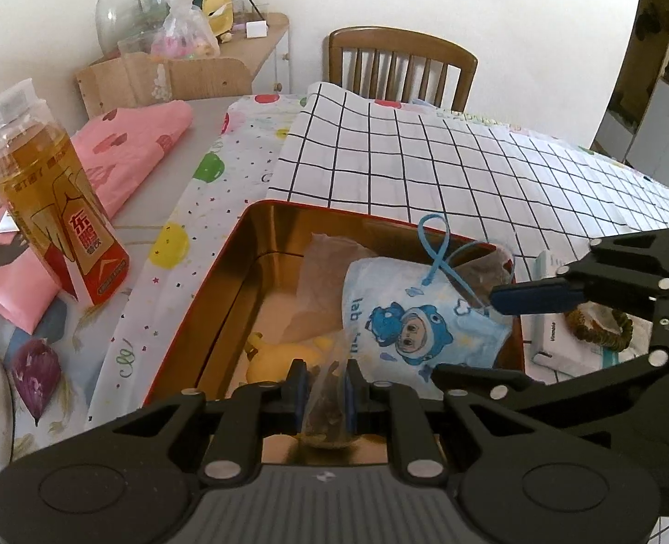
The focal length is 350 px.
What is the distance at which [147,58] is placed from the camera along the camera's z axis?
0.434 metres

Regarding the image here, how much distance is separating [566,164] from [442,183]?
0.275 meters

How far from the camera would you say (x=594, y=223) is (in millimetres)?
359

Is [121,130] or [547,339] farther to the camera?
[121,130]

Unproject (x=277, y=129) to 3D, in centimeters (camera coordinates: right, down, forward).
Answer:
(-7.3, -18.8, 42.3)

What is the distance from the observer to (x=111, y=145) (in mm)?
384

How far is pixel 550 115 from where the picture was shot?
1090 mm

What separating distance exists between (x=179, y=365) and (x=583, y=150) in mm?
704

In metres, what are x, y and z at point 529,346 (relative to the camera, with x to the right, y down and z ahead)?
(0.156, 0.058, 0.239)

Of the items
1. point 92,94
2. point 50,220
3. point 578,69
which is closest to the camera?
point 50,220

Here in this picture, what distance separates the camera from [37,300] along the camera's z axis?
9.02 inches

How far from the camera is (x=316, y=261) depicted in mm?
240

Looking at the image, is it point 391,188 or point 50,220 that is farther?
point 391,188

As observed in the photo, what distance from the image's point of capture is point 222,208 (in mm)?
325

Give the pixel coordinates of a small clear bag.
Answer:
[325,393]

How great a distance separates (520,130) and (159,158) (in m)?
0.560

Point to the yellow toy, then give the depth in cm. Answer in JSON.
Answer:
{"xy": [281, 351], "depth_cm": 18.8}

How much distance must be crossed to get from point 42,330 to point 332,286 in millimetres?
264

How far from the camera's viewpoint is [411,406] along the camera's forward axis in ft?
0.280
